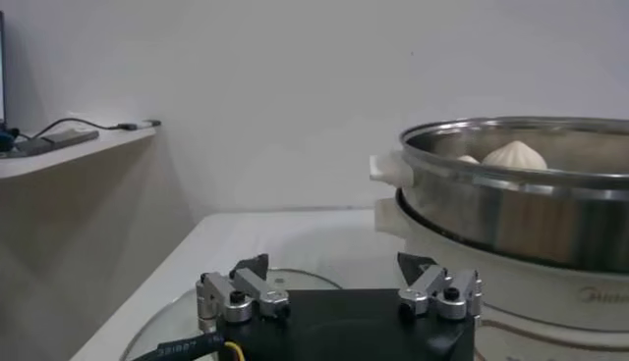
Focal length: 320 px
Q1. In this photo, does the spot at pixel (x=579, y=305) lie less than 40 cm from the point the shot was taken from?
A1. Yes.

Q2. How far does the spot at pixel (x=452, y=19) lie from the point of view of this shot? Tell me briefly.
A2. The spot at pixel (x=452, y=19) sits about 59.5 cm away.

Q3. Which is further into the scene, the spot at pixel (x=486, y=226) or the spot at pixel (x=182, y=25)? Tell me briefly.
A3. The spot at pixel (x=182, y=25) is farther.

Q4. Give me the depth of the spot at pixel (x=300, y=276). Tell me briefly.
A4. Roughly 49.1 cm from the viewpoint.

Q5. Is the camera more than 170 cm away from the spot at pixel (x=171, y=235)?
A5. No.

